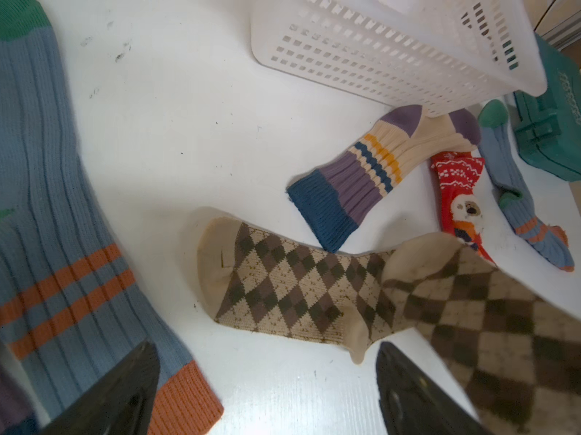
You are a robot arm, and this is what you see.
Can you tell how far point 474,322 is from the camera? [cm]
18.4
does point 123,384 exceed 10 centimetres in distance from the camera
no
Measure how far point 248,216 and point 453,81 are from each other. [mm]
256
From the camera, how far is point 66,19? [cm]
17.5
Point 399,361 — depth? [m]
0.084
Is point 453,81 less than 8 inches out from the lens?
no
